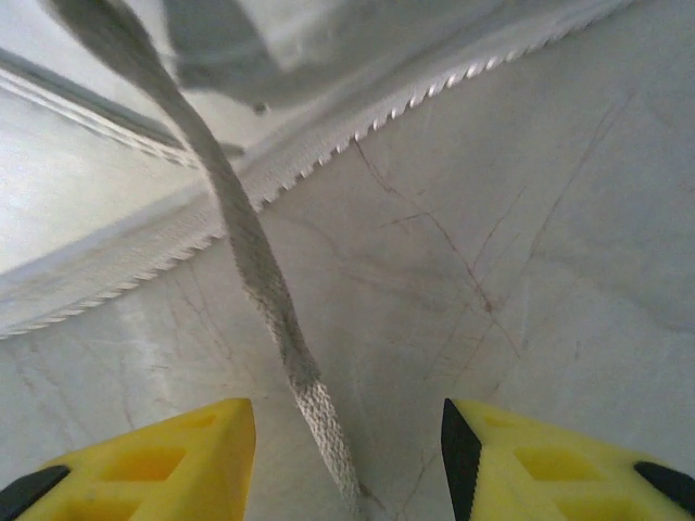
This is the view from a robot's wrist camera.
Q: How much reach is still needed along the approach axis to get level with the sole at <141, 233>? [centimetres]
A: 2.6 cm
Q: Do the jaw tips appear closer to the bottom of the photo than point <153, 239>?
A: yes
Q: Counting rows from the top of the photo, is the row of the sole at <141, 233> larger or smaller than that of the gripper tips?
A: smaller
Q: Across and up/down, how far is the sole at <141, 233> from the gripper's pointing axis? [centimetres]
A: 5.0 cm left / 3.3 cm up
